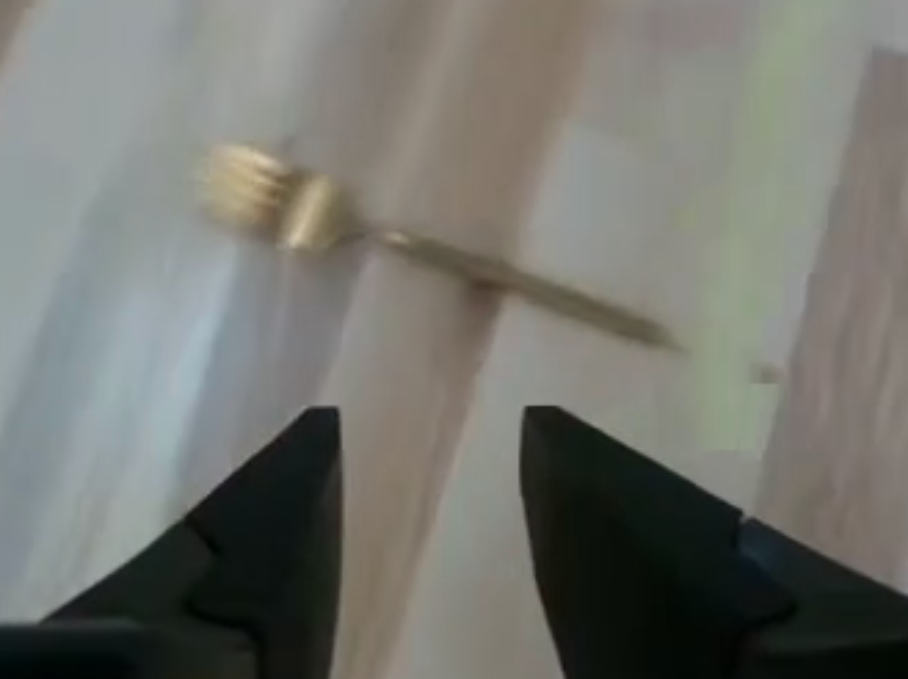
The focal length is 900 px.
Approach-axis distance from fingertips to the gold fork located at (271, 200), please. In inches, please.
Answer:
6.9 in
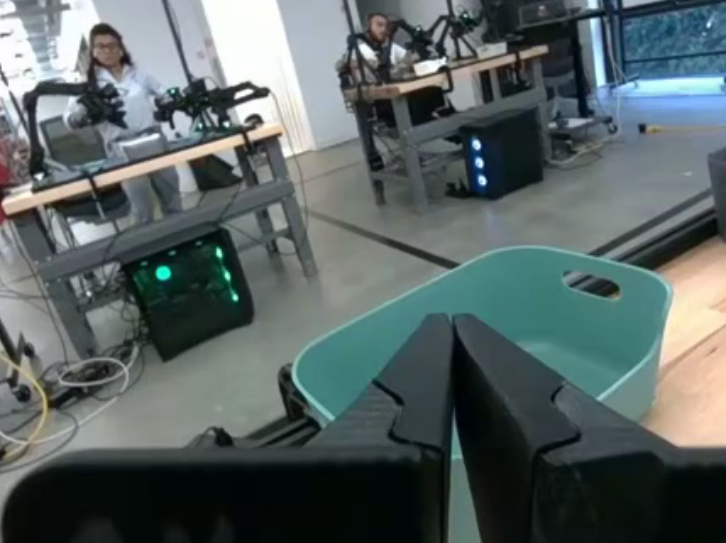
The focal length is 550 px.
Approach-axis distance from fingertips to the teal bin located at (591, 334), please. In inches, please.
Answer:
9.5 in
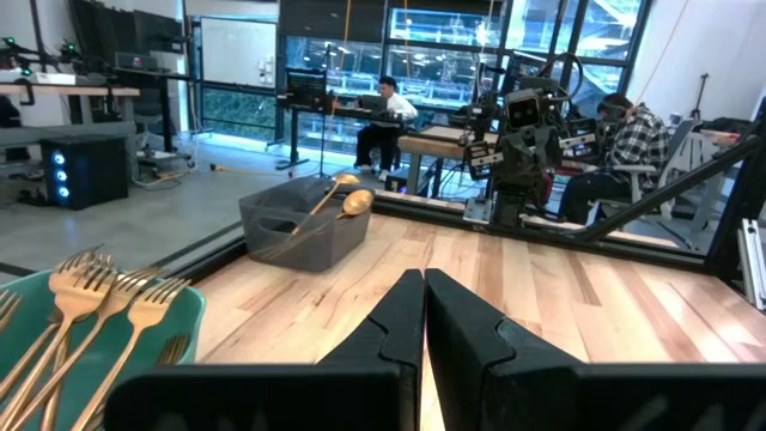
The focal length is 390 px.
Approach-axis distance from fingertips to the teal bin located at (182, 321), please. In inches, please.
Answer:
6.1 in
